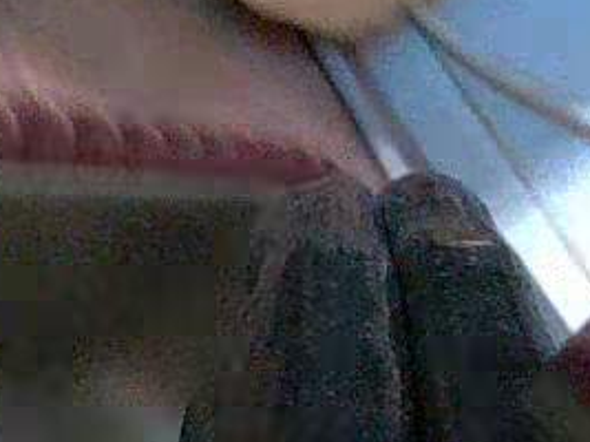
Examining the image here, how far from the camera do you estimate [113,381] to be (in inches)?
14.27

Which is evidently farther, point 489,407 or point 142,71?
point 142,71

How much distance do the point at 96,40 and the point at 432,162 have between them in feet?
0.714

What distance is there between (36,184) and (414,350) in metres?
0.189

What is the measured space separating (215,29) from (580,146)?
7.23 inches

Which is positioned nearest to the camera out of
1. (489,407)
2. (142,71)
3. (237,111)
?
(489,407)

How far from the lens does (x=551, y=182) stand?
421 millimetres

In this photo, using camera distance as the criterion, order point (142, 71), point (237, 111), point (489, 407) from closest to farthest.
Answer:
point (489, 407) < point (142, 71) < point (237, 111)

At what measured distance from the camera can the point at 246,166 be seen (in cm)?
31.6

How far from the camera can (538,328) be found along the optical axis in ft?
0.230

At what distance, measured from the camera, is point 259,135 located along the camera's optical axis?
1.073ft

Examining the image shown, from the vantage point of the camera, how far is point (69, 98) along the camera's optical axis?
24.9cm

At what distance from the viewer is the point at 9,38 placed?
242 millimetres

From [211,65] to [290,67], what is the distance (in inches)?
2.60

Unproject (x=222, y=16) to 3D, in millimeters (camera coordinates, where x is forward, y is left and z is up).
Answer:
(360, 31, 85)

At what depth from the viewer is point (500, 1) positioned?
0.432 metres

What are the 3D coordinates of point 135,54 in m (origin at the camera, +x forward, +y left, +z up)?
(0.290, 0.053, 0.056)

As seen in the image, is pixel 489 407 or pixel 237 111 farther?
pixel 237 111

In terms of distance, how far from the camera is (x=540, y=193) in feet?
1.389

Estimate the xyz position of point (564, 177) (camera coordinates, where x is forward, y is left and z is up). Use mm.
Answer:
(418, -127, 21)

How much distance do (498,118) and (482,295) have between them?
0.376 meters
